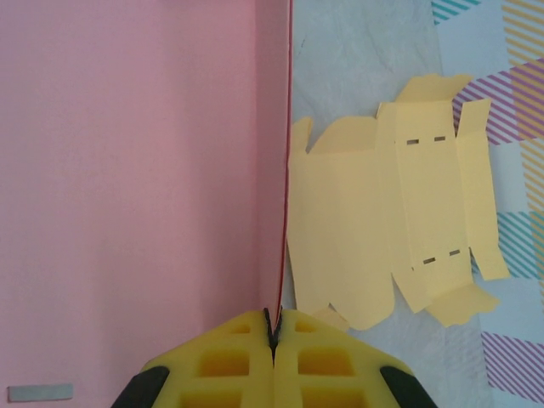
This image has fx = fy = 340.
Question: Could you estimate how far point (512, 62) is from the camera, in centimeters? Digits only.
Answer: 39.3

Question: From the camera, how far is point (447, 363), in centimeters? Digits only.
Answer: 42.9

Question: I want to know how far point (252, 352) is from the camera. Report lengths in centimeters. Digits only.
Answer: 7.0

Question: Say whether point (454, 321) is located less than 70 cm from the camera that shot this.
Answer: yes

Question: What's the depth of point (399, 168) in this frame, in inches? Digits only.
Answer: 15.2

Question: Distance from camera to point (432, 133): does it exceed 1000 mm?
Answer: no

